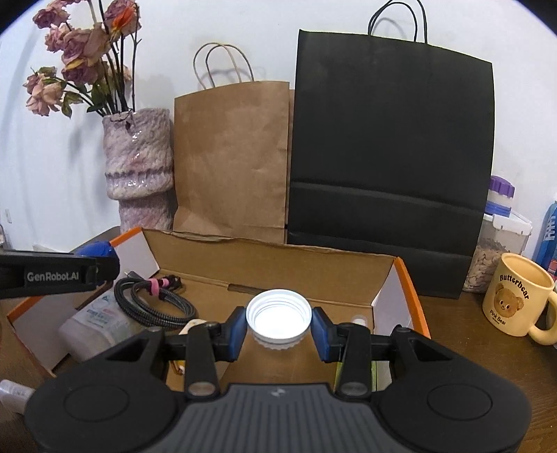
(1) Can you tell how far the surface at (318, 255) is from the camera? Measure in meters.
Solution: 0.276
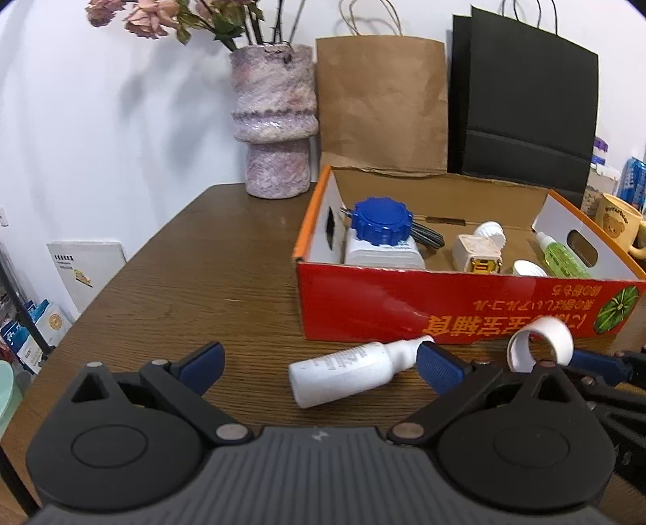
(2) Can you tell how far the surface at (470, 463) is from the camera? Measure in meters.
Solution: 0.045
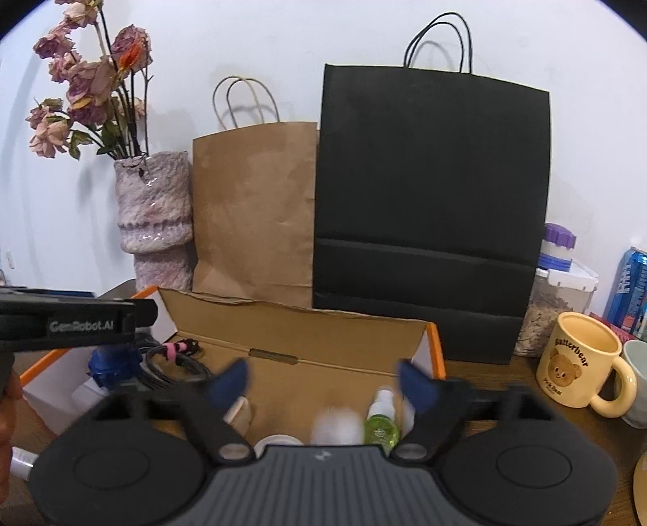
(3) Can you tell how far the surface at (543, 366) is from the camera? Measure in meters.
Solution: 0.276
